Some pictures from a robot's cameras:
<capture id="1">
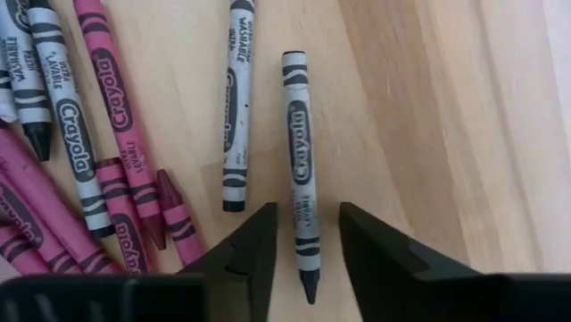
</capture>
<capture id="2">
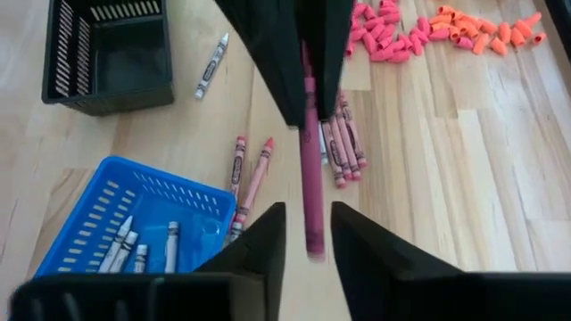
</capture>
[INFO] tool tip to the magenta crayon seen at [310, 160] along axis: 15 mm
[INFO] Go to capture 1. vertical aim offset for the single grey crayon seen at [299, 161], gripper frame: 21 mm up
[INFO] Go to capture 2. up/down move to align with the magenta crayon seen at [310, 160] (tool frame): 15 mm up
